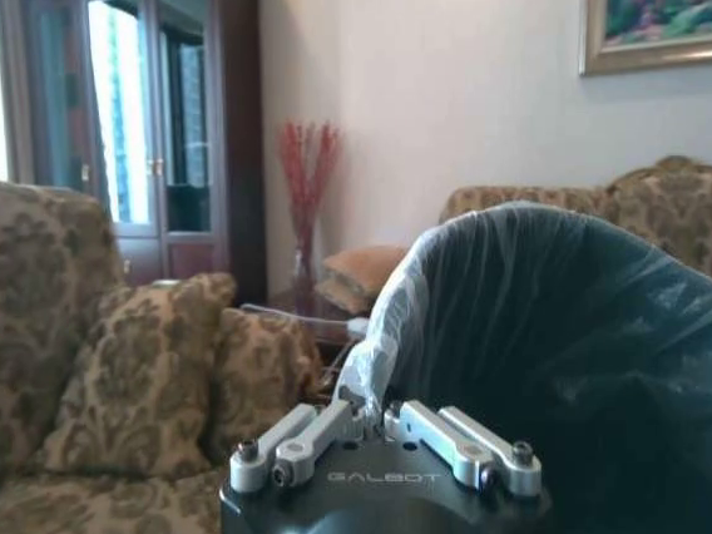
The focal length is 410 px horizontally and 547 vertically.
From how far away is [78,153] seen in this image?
103.13 inches

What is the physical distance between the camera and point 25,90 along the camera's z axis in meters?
2.70

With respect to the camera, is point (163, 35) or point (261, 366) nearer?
point (261, 366)

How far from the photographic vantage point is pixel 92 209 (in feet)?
4.03

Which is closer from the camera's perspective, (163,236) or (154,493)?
(154,493)

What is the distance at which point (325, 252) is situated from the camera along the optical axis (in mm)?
2522

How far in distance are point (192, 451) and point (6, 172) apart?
2.70 metres

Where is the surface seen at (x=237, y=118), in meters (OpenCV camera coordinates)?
(-0.686, -0.644, 2.329)

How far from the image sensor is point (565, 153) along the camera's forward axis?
207.8 cm

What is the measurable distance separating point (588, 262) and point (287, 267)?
246.7 centimetres

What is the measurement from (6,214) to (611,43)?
2.44 metres

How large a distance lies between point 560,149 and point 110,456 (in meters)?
2.13

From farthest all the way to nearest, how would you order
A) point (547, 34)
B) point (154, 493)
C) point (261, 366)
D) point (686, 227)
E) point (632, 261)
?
point (547, 34) → point (686, 227) → point (261, 366) → point (154, 493) → point (632, 261)

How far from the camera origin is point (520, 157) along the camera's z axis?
214.6 centimetres

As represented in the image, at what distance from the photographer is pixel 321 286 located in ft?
7.23

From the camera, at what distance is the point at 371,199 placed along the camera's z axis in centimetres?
241.4

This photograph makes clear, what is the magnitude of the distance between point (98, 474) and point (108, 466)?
28 millimetres

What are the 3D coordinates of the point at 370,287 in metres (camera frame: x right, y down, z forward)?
(0.062, 0.067, 1.809)

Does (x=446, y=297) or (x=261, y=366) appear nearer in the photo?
(x=446, y=297)

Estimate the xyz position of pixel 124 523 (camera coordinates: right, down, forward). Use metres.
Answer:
(-0.447, 0.371, 0.778)

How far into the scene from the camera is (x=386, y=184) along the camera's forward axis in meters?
2.38

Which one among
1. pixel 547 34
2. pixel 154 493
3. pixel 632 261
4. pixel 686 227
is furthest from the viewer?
pixel 547 34

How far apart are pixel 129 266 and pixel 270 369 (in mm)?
1869
